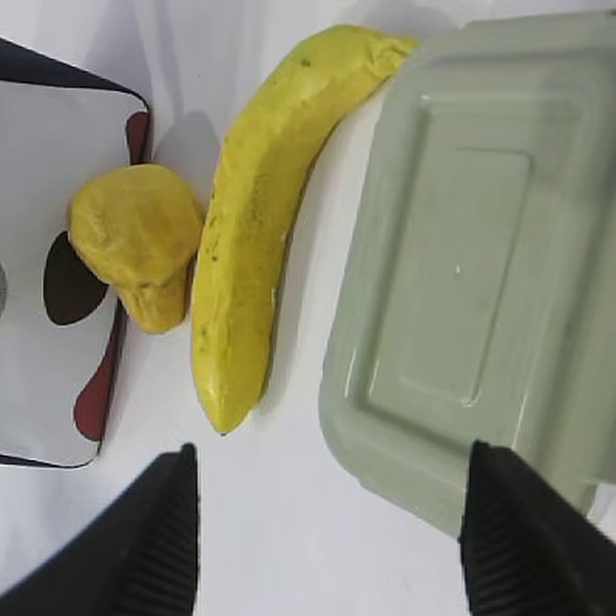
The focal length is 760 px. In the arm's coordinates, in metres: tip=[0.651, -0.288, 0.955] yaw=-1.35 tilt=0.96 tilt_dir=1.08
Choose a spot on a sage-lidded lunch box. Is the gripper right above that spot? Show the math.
Sage-lidded lunch box: pixel (542, 186)
Going straight down, the gripper lands at: (607, 480)
Gap right in the picture ≈ -0.009 m
Gap up in the picture ≈ 0.075 m
Picture right, in the arm's axes = (cos(yaw), sin(yaw)) = (cos(-1.35), sin(-1.35)) = (0.219, -0.976)
Picture up, in the arm's axes = (-sin(yaw), cos(yaw)) = (0.976, 0.219)
Move = gap right · picture right + gap up · picture up = -0.009 · (0.219, -0.976) + 0.075 · (0.976, 0.219) = (0.071, 0.025) m
New position = tip + move = (0.651, -0.288) + (0.071, 0.025) = (0.722, -0.263) m
Length of the move = √(0.071² + 0.025²) = 0.075 m
Lined up (within 0.02 m)? 0.075 ≥ 0.02, so no
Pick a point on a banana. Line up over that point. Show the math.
Banana: pixel (334, 70)
Going straight down, the gripper lands at: (607, 480)
Gap right in the picture ≈ -0.121 m
Gap up in the picture ≈ 0.163 m
Picture right, in the arm's axes = (cos(yaw), sin(yaw)) = (cos(-1.35), sin(-1.35)) = (0.219, -0.976)
Picture up, in the arm's axes = (-sin(yaw), cos(yaw)) = (0.976, 0.219)
Move = gap right · picture right + gap up · picture up = -0.121 · (0.219, -0.976) + 0.163 · (0.976, 0.219) = (0.133, 0.154) m
New position = tip + move = (0.651, -0.288) + (0.133, 0.154) = (0.784, -0.134) m
Length of the move = √(0.133² + 0.154²) = 0.203 m
Lined up before the move (within 0.02 m)? 0.203 ≥ 0.02, so no
